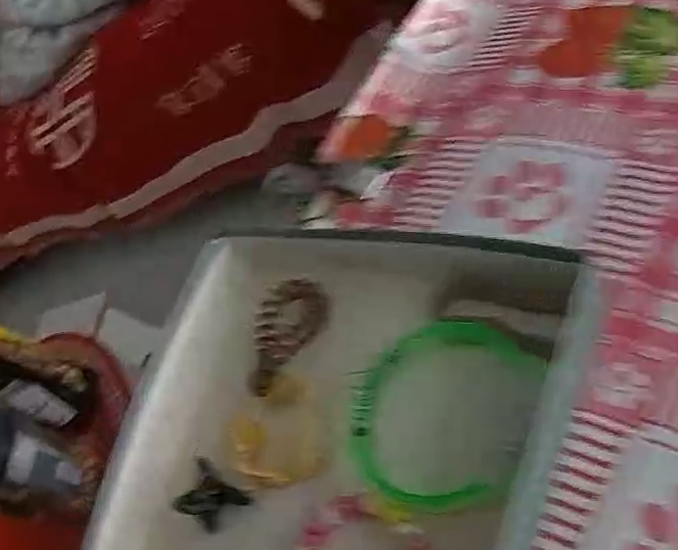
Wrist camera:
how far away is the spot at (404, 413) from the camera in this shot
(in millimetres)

254 mm

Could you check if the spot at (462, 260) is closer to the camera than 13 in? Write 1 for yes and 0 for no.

1

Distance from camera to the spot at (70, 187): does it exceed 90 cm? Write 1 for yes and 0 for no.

1

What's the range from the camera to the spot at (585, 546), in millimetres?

191 mm

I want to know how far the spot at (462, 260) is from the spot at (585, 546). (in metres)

0.125 m

